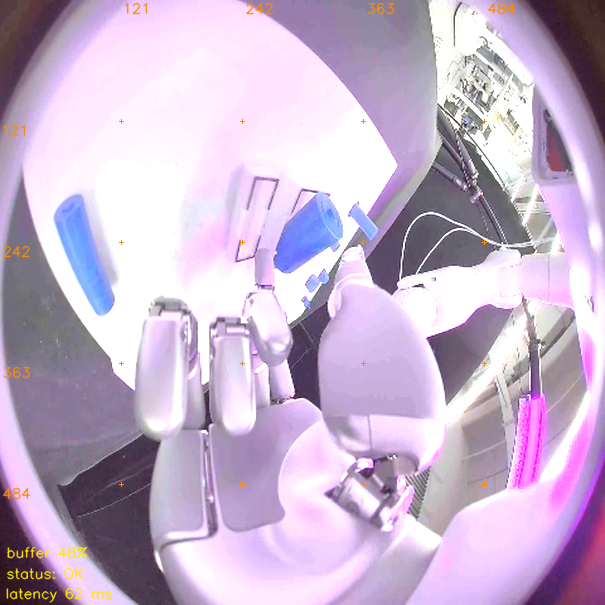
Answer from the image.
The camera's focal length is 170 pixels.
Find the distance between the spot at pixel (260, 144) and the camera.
8.1 cm

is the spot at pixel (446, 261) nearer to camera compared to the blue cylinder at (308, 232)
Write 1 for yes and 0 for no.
0

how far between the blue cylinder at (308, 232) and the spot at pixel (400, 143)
22.0 cm

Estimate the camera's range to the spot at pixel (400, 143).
18.3 cm

